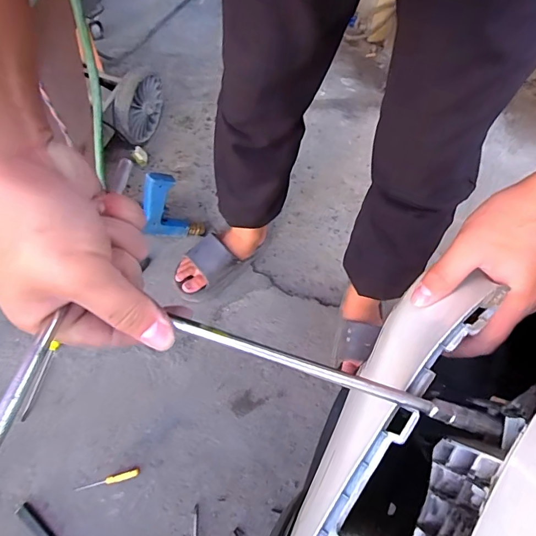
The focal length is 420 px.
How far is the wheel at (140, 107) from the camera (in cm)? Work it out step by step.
Edge pixels: (140, 67), (140, 145)
Physical size across the line of sight ≈ 20.8 cm
Size in pixels = 145 - 67 = 78 px
Distance from the camera = focal length · physical size / size in pixels = 420 · 20.8 / 78 = 112.0 cm
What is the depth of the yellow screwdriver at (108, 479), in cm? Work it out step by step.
Edge pixels: (75, 491), (140, 469)
Physical size across the line of sight ≈ 13.1 cm
Size in pixels = √((140 - 75)² + (491 - 469)²) = 69 px
Distance from the camera = focal length · physical size / size in pixels = 420 · 13.1 / 69 = 79.7 cm
